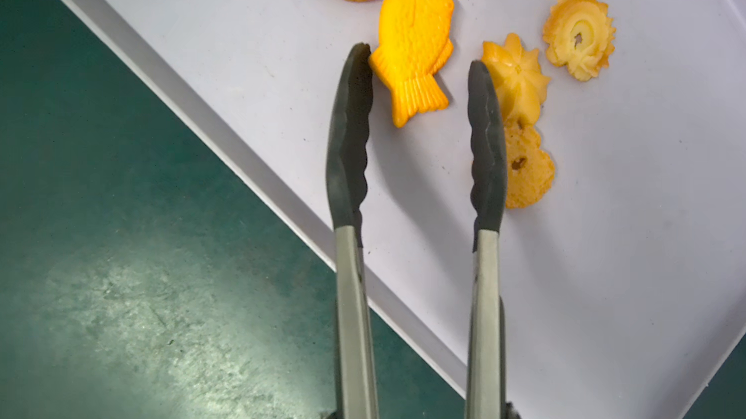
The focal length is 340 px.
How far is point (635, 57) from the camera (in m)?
0.194
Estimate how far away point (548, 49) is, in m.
0.181
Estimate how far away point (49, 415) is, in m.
0.147
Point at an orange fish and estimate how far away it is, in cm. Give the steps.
Location: (414, 49)
Edges: (378, 46), (451, 52)
Span in the image = sqrt((451 - 378)^2 + (52 - 46)^2) = 73 px
True span: about 3.4 cm
Distance from the camera = focal length * true span / span in the image = 340 * 3.4 / 73 = 15.8 cm
